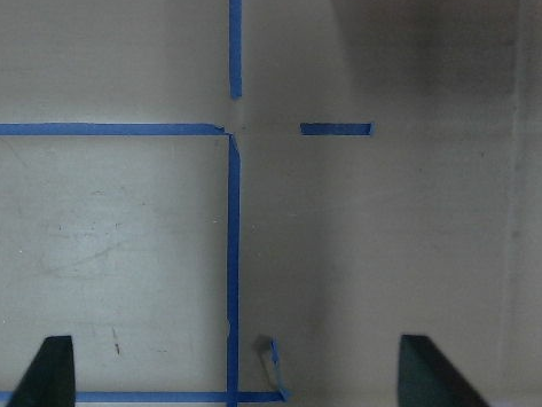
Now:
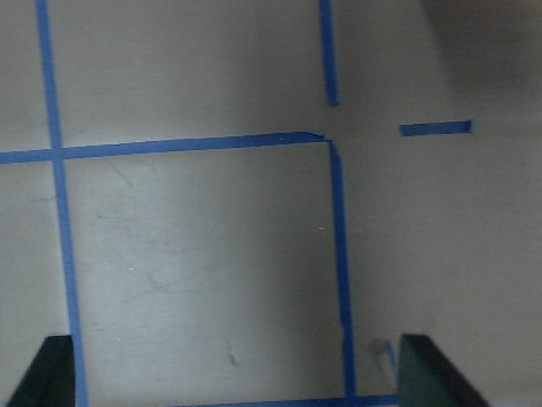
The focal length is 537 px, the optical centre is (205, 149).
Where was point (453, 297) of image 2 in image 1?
[345, 300]
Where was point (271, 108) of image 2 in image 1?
[172, 97]
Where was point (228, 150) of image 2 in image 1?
[127, 137]
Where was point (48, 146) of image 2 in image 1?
out of view
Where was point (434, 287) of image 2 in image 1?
[327, 289]
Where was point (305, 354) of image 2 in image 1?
[194, 349]
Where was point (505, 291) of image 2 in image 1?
[397, 298]
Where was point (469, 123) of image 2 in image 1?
[369, 126]
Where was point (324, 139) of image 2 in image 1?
[224, 132]
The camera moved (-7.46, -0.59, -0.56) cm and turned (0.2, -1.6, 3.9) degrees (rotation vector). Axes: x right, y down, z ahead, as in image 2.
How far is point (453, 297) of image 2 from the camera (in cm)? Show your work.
Same point in image 1: (345, 300)
Lens distortion: small
Corrected for the turn = (345, 300) rotated by (-0.2, 1.6, -3.9) degrees = (371, 293)
Disparity in x = 371 − 453 = -82 px
Pixels from centre = 371 − 205 = 166 px
Depth = (focal length × move right − pixels from centre × move ahead) ÷ disparity = (537 × (-7.46) − 166 × (-0.56)) ÷ (-82) = (-4006.02 − (-92.96)) ÷ (-82) = -3913.06 ÷ (-82) = 47.7 cm
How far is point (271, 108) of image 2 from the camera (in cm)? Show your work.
Same point in image 1: (172, 97)
Lens distortion: small
Corrected for the turn = (172, 97) rotated by (-0.2, 1.6, -3.9) degrees = (184, 101)
Disparity in x = 184 − 271 = -87 px
Pixels from centre = 184 − 205 = -21 px
Depth = (focal length × move right − pixels from centre × move ahead) ÷ disparity = (537 × (-7.46) − (-21) × (-0.56)) ÷ (-87) = (-4006.02 − 11.76) ÷ (-87) = -4017.78 ÷ (-87) = 46.2 cm
